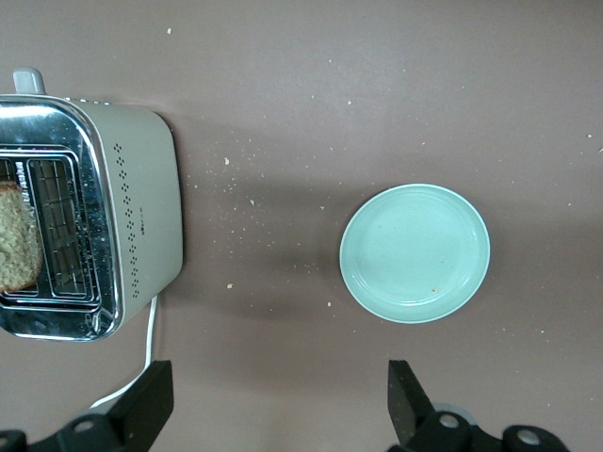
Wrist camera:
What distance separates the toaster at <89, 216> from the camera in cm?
The camera depth at the toaster at <89, 216> is 34 centimeters.
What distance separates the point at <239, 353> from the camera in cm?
The camera depth at the point at <239, 353> is 58 centimeters.
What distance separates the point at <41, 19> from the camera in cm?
The camera depth at the point at <41, 19> is 47 centimeters.
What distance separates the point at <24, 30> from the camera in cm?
The camera depth at the point at <24, 30> is 48 centimeters.
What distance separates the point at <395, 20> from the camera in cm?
The camera depth at the point at <395, 20> is 44 centimeters.
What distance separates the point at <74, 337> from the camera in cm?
The camera depth at the point at <74, 337> is 38 centimeters.
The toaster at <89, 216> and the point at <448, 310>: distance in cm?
A string stretched from the toaster at <89, 216> to the point at <448, 310> would measure 46 centimeters.
